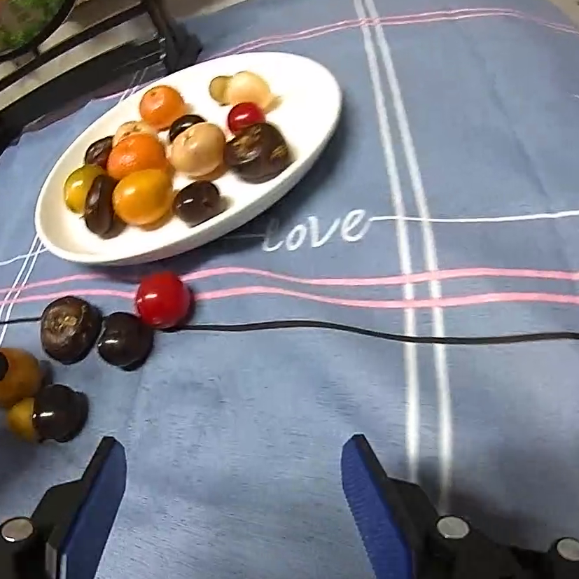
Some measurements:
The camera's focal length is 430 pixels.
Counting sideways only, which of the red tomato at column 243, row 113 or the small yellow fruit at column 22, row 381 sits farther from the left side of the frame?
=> the red tomato
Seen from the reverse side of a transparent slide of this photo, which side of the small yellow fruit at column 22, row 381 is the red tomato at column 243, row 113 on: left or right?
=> left
